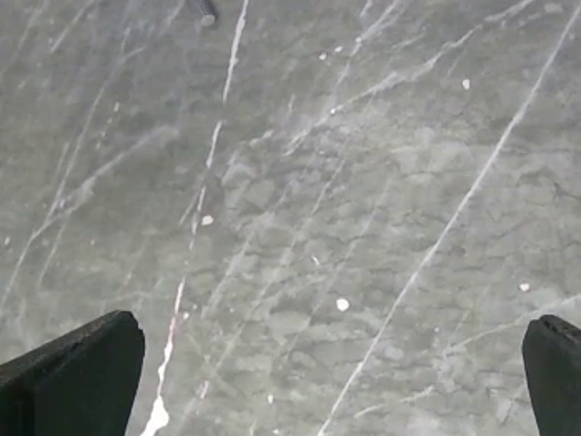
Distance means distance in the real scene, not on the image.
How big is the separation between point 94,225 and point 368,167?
0.22 m

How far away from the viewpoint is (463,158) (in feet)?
1.06

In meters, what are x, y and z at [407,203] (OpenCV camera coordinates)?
(0.061, -0.007, 0.337)

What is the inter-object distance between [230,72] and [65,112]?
0.527 feet

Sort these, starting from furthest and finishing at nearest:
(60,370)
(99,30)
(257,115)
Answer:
(99,30) > (257,115) > (60,370)

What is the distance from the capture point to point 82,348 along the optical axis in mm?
120

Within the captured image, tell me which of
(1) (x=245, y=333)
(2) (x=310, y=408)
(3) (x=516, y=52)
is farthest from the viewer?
(1) (x=245, y=333)

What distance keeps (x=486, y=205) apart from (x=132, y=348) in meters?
0.21

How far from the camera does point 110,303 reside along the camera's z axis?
451 millimetres

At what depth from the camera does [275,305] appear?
373mm

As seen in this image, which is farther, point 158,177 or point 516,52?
point 158,177

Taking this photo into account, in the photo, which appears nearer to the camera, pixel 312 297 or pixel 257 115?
pixel 312 297

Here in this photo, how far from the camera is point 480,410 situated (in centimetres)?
29.5

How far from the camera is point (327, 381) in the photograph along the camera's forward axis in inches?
13.56

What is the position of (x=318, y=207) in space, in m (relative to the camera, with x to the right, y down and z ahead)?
(0.016, -0.006, 0.368)

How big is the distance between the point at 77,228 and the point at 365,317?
0.802 ft

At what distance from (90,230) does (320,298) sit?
0.20 m

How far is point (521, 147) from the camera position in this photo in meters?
0.31

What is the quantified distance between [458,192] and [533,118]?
1.97 inches

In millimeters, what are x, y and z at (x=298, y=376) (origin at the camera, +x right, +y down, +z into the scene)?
(5, 87, 355)

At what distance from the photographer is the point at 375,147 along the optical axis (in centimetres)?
35.4

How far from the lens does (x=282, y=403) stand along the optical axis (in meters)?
0.36

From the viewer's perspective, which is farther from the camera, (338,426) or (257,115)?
(257,115)
